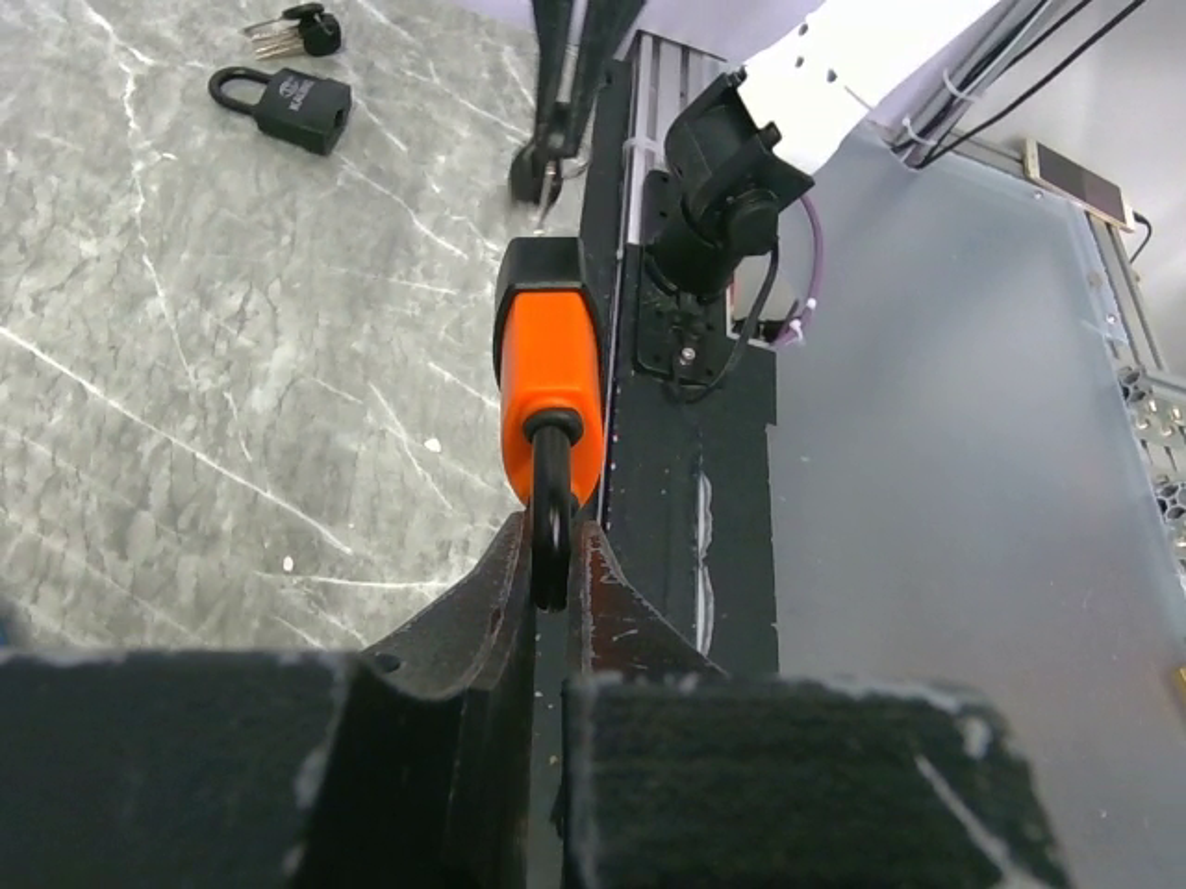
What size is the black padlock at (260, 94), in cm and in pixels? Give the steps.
Actual size ≈ 9.6 cm
Edge pixels: (210, 78), (345, 123)
Apparent size = √((345 - 210)² + (123 - 78)²) = 142 px
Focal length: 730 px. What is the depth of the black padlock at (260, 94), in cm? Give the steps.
Distance = focal length · actual size / apparent size = 730 · 9.6 / 142 = 49.4 cm
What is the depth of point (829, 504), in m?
0.509
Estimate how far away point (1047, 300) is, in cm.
71.0
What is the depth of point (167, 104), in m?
0.487
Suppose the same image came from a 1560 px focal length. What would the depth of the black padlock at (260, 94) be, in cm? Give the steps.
Distance = focal length · actual size / apparent size = 1560 · 9.6 / 142 = 105.5 cm
